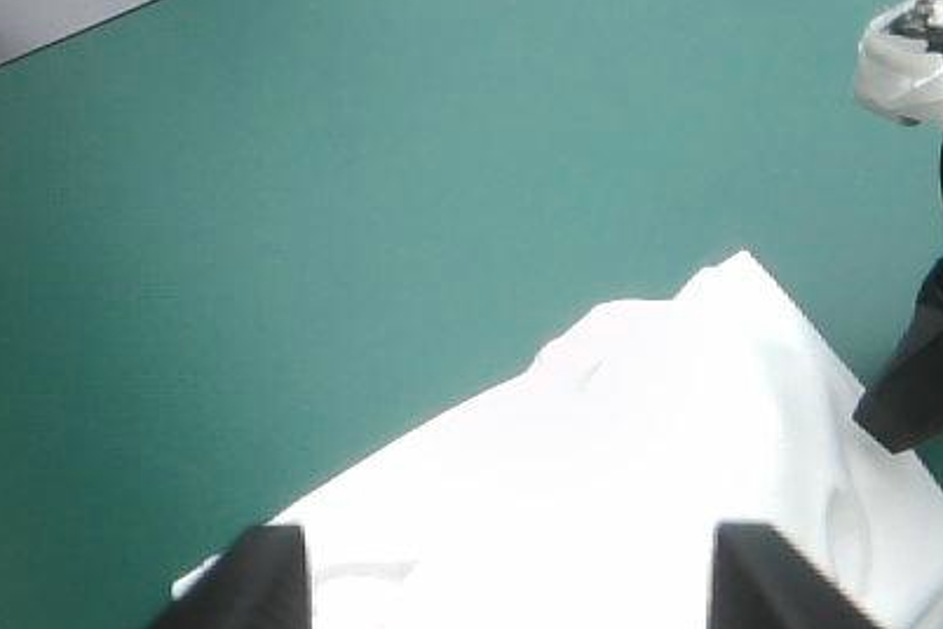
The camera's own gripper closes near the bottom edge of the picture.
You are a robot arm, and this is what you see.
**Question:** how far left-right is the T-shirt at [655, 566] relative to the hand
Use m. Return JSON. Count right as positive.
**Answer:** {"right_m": 0.058}

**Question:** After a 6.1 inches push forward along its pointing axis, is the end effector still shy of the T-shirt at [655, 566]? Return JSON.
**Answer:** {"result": true}

